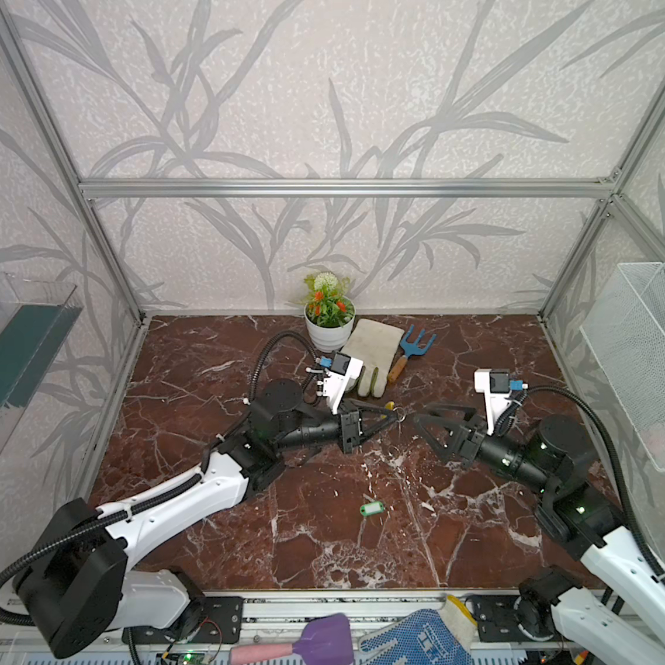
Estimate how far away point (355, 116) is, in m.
0.879
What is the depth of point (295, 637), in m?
0.737
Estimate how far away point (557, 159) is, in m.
0.953
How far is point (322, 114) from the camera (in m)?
0.877
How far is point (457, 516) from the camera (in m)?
0.874
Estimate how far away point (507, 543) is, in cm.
84.1
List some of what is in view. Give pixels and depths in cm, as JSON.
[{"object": "green key tag", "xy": [369, 509], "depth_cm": 87.9}, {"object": "purple scoop pink handle", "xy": [326, 641], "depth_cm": 72.6}, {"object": "white pot with plant", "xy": [330, 310], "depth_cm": 102.8}, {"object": "aluminium frame rail", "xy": [89, 186], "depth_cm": 95.9}, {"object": "blue dotted work glove", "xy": [437, 643], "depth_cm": 72.4}]
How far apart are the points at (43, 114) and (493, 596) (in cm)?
123.4
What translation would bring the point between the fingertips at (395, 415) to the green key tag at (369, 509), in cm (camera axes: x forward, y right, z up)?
19.0, -2.2, -22.0
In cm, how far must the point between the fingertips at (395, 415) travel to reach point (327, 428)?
11.9
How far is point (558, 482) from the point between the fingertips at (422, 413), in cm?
21.0
